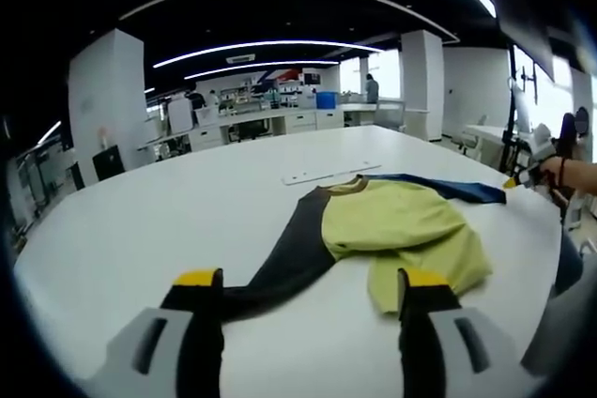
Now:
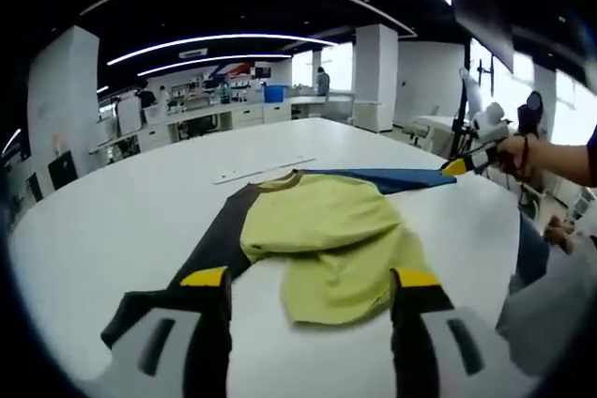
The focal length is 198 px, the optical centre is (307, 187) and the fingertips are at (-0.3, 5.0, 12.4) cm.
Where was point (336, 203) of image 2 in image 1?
[405, 206]
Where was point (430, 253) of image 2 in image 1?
[489, 253]
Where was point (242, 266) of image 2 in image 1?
[327, 263]
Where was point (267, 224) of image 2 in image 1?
[347, 225]
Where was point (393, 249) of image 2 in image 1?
[462, 248]
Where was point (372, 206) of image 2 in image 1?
[438, 209]
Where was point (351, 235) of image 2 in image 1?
[427, 234]
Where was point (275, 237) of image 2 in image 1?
[358, 237]
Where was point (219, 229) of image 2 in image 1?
[297, 229]
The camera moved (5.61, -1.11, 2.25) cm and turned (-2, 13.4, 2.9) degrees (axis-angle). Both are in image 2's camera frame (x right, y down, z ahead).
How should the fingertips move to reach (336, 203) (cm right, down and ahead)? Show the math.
Same point in image 1: (405, 206)
Lens distortion: too large to triangulate
Depth: about 36.6 cm
Right of the camera = (x - centre x) * depth / focal length = (336 - 307) * 36.6 / 198 = 5.4 cm
Down from the camera = (y - centre y) * depth / focal length = (203 - 187) * 36.6 / 198 = 3.0 cm
From the fingertips = (right, down, depth) - fingertips = (5.4, 3.0, 36.6) - (-0.3, 5.0, 12.4) = (5.7, -2.0, 24.2) cm
Between the fingers? no
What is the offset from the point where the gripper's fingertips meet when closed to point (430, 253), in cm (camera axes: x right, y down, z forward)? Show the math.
Same point in image 1: (489, 253)
Lens distortion: too large to triangulate
Depth: about 25.0 cm
Right of the camera: about 18.9 cm
Down from the camera: about 10.2 cm
From the fingertips = (right, down, depth) - fingertips = (18.9, 10.2, 25.0) - (-0.3, 5.0, 12.4) = (19.2, 5.2, 12.6) cm
Between the fingers? no
